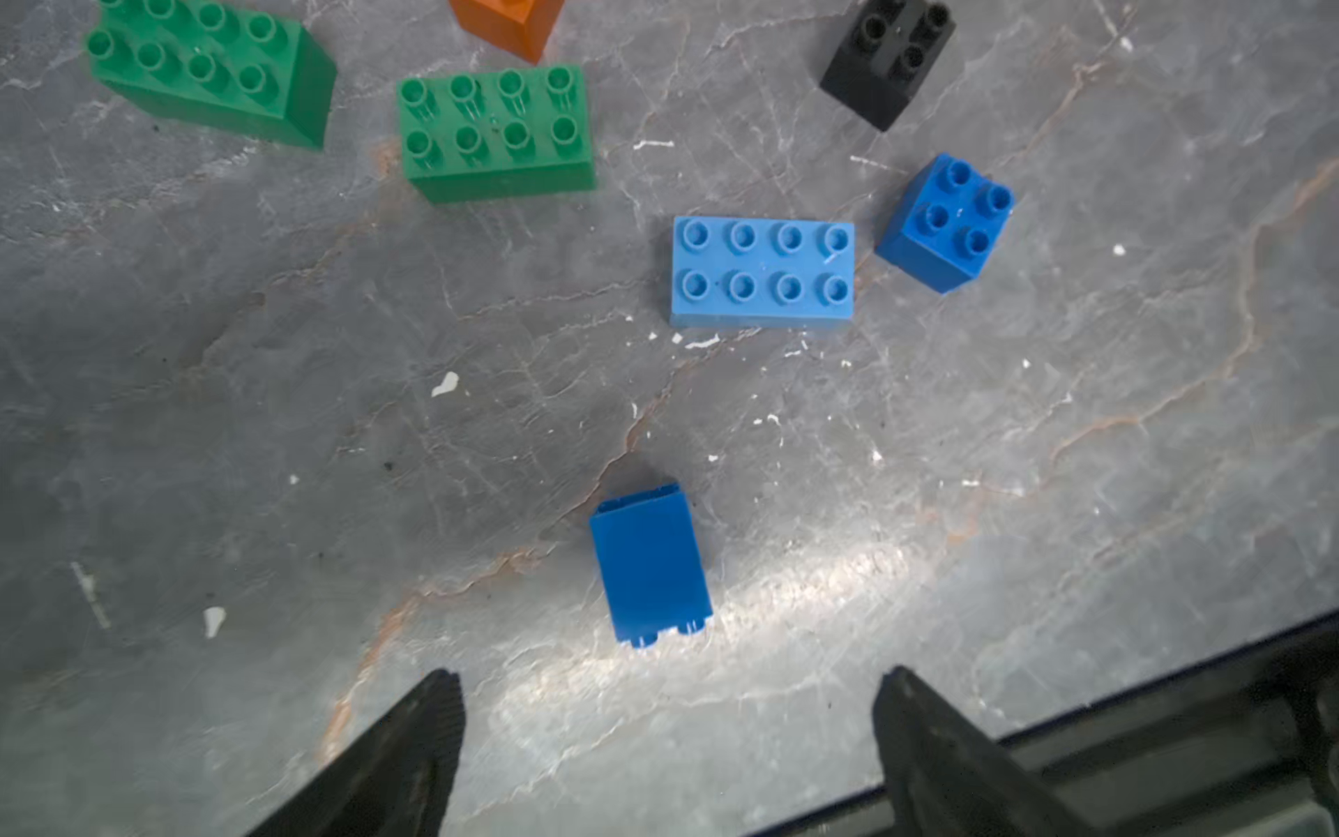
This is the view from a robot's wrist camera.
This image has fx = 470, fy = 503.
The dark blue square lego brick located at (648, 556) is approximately 3.1 centimetres in width.
